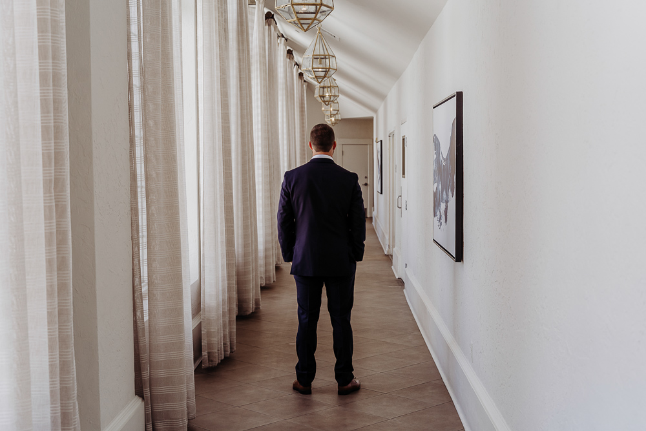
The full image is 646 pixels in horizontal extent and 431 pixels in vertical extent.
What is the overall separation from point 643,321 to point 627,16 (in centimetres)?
78

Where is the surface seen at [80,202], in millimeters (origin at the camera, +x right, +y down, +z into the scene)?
(-990, -53, 2119)

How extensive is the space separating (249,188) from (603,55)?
4.56 metres

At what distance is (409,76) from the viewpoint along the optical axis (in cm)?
654

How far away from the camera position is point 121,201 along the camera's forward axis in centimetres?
245

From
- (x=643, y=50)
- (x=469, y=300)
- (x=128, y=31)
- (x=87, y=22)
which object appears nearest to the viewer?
(x=643, y=50)

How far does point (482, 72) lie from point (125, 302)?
2.27 meters

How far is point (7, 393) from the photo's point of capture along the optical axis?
1.55 meters

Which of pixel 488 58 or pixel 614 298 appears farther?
pixel 488 58

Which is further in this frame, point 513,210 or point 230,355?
point 230,355

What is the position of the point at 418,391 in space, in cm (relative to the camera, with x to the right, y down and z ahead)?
(70, 130, 381)

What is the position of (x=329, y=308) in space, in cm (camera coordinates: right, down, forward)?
(5, 67, 373)

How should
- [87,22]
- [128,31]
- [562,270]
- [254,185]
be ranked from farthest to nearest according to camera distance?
1. [254,185]
2. [128,31]
3. [87,22]
4. [562,270]

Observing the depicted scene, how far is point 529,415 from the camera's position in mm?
2170

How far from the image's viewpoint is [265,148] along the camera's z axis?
737 cm

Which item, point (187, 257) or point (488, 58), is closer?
point (488, 58)

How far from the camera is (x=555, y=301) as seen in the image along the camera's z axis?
1880mm

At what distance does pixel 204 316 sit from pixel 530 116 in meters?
3.00

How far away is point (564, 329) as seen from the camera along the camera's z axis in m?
1.79

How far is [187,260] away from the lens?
3312mm

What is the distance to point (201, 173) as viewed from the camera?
470cm

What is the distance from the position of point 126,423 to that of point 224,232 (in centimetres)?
212

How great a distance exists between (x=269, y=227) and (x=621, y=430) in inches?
250
